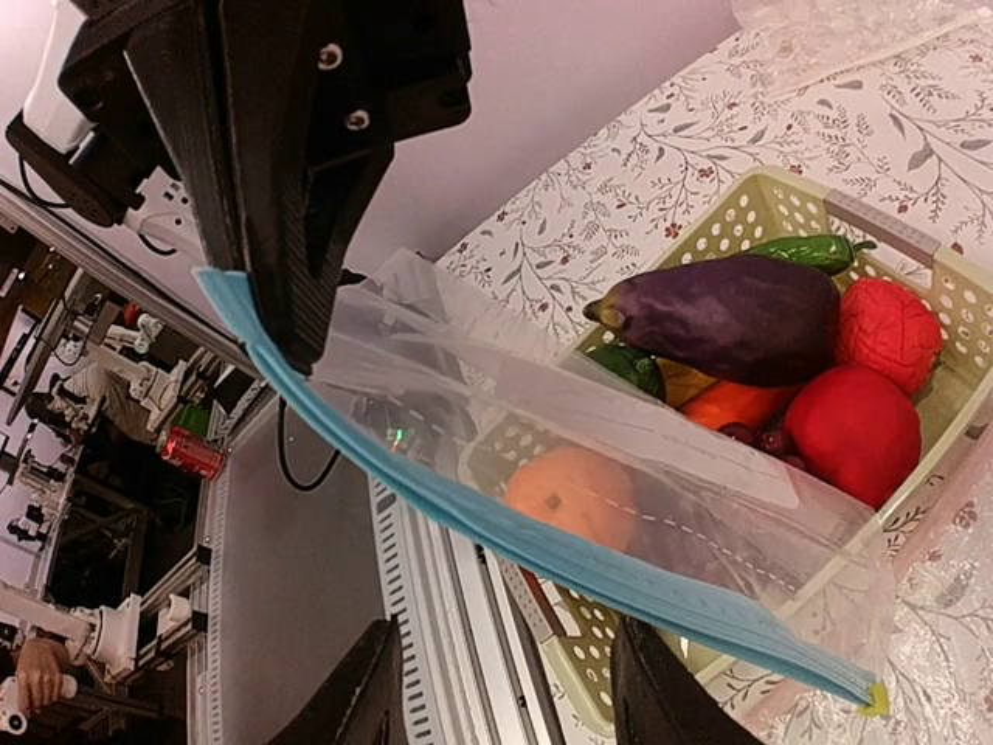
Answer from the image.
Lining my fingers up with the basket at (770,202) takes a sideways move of 18.6 centimeters right.
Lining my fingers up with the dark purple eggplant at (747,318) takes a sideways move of 12.6 centimeters right.
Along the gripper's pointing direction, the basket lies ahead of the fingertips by 27.4 centimeters.
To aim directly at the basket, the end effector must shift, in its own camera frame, up.
